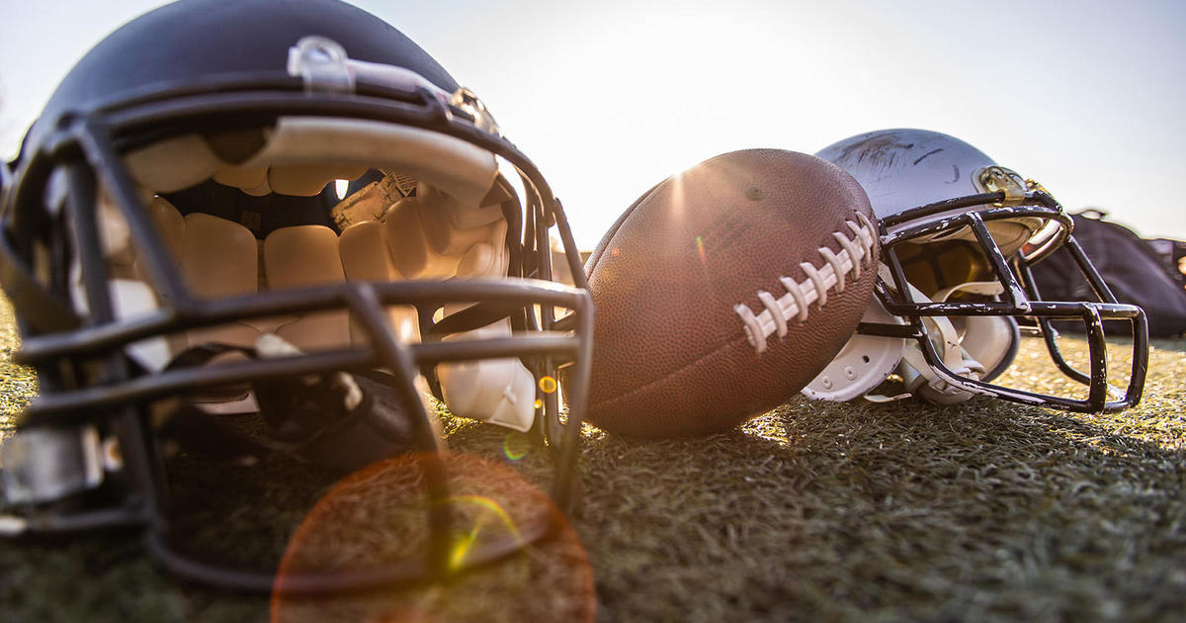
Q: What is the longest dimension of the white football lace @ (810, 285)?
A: approx. 10.7 cm
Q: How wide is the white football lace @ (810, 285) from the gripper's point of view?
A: approx. 3.0 cm
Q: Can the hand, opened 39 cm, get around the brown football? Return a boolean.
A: true
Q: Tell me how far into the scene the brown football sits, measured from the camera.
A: approx. 41.1 cm
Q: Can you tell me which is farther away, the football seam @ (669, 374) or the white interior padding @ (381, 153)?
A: the football seam
